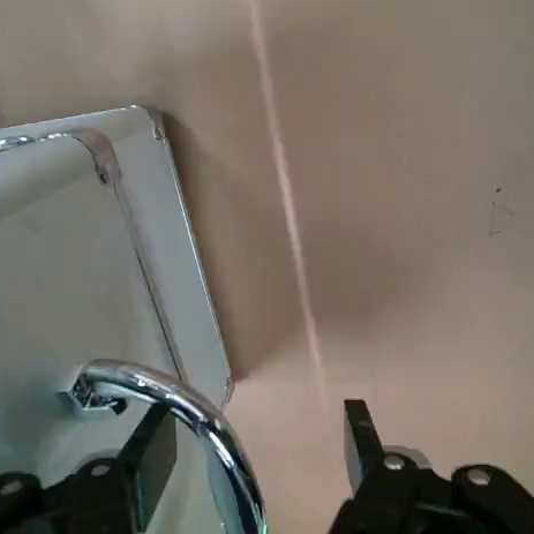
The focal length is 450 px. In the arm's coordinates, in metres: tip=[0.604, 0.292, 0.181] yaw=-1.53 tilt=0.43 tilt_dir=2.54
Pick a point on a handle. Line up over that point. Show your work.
Handle: pixel (175, 407)
Going straight down, the gripper lands at: (341, 229)
Error right in the picture ≈ -0.022 m
Error up in the picture ≈ 0.014 m (measured in the arm's xy plane; from this camera angle, the point appears below the landing spot)
Picture right, in the arm's axes = (cos(yaw), sin(yaw)) = (cos(-1.53), sin(-1.53)) = (0.041, -0.999)
Picture up, in the arm's axes = (-sin(yaw), cos(yaw)) = (0.999, 0.041)
Move = error right × picture right + error up × picture up = -0.022 × (0.041, -0.999) + 0.014 × (0.999, 0.041) = (0.013, 0.023) m
Target = tip + move = (0.604, 0.292) + (0.013, 0.023) = (0.617, 0.315) m
Length of the move = √(0.013² + 0.023²) = 0.026 m
Lined up before the move (within 0.02 m)? 0.026 ≥ 0.02, so no
